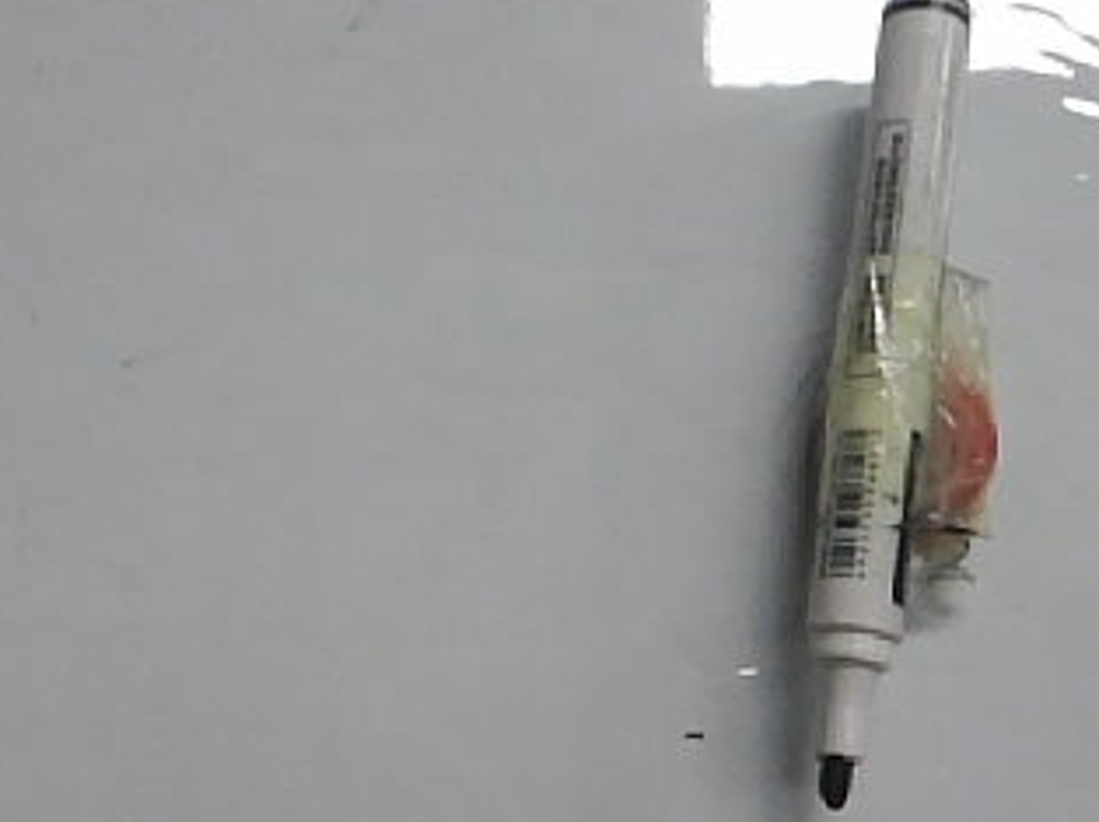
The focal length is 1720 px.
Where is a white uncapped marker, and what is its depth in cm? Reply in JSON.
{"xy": [883, 372], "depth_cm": 26.3}
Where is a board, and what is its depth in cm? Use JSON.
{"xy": [57, 508], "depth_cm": 27.7}
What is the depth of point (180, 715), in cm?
27.1
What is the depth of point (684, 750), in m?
0.274
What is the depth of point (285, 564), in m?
0.277
